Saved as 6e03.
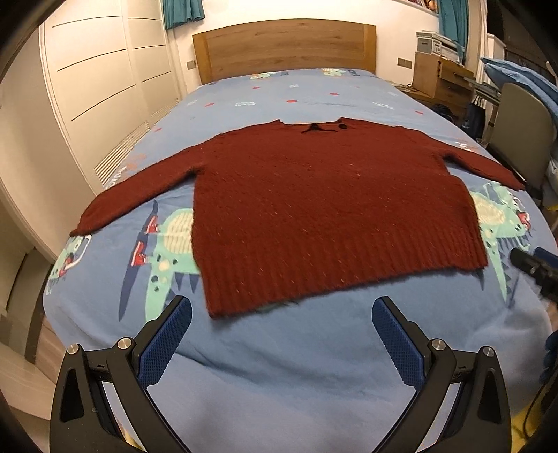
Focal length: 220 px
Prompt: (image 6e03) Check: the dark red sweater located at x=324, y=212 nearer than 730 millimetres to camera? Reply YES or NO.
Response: YES

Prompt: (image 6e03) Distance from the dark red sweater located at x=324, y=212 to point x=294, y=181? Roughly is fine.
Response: 82 millimetres

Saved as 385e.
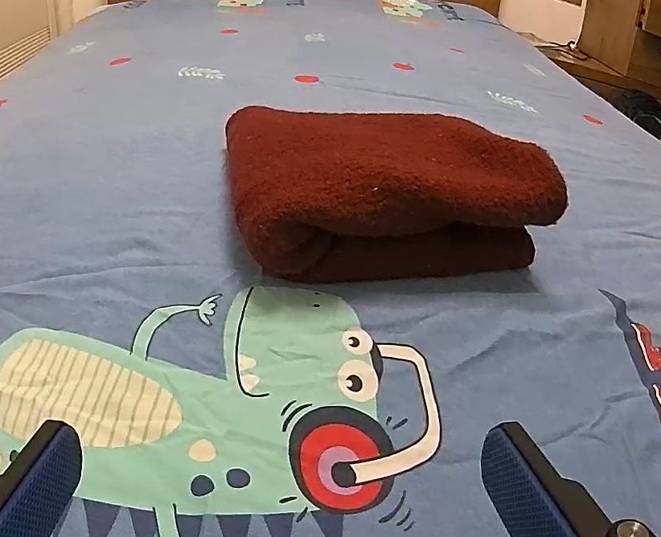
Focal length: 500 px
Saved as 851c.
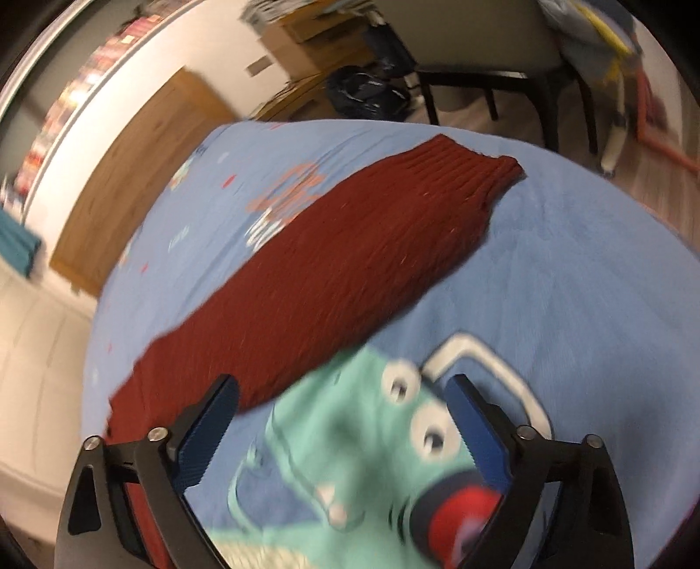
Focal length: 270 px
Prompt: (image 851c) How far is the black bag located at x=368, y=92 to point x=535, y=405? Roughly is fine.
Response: 1554 millimetres

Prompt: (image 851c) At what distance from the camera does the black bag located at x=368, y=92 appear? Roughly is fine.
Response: 1131 millimetres

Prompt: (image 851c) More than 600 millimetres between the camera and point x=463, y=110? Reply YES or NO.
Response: YES

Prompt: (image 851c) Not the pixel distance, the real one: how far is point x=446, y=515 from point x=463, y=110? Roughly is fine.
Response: 1521 millimetres

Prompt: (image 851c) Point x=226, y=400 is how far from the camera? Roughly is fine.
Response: 95 millimetres

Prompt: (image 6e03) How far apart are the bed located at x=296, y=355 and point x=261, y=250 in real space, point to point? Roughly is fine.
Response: 136 millimetres

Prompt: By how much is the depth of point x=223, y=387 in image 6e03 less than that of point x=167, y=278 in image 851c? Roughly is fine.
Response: 255 millimetres

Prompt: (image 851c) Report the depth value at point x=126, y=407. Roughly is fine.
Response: 249 millimetres

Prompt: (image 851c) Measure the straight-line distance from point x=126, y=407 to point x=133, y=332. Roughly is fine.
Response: 248 millimetres

